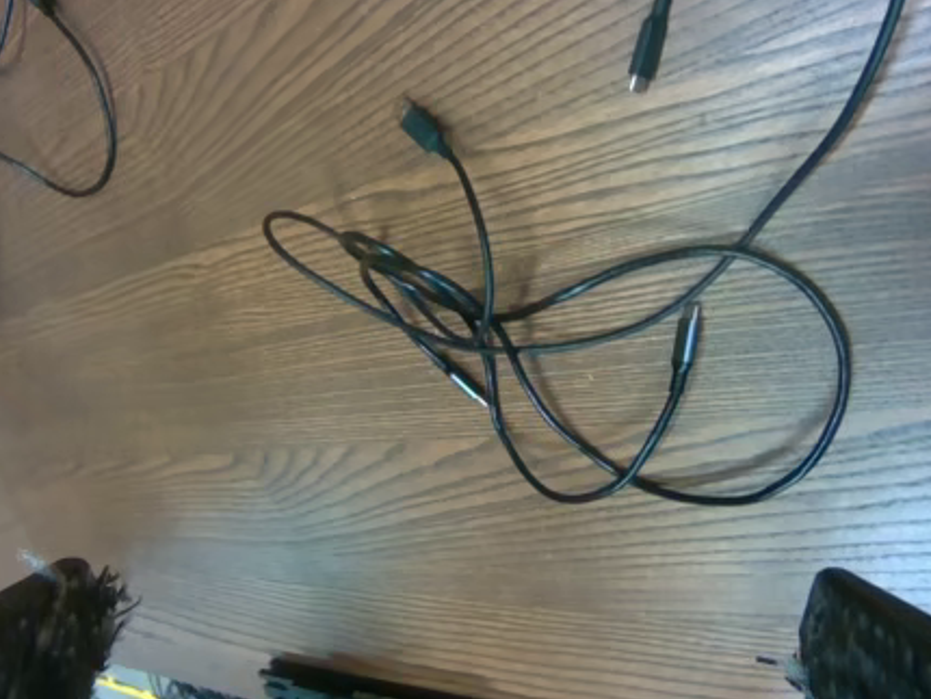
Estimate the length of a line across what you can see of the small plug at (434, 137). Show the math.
Real size ~ 3.5 cm
Endpoints: (402, 110), (452, 153)
Size in the image = sqrt((452 - 402)**2 + (153 - 110)**2) = 66 px
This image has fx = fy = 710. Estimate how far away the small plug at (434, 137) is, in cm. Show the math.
Depth = focal length * real size / size in the image = 710 * 3.5 / 66 = 37.7 cm
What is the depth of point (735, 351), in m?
0.33
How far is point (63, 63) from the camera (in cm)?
53.3
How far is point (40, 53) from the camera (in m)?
0.54
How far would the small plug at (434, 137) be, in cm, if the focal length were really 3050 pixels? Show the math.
Depth = focal length * real size / size in the image = 3050 * 3.5 / 66 = 161.7 cm
